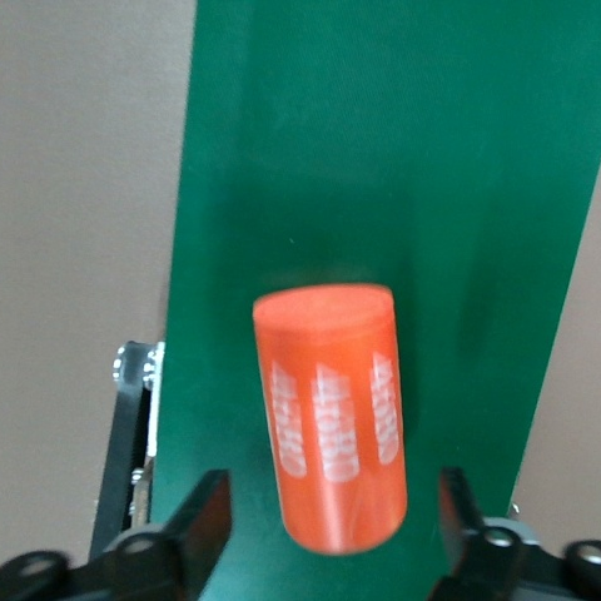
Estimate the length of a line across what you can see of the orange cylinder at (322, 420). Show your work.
Real span ≈ 4.0 cm
Opposite edges: (270, 426), (400, 412)
Span in the image = √((400 − 270)² + (426 − 412)²) = 131 px
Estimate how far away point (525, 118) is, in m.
0.170
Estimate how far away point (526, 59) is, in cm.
16.6
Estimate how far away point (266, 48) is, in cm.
15.9
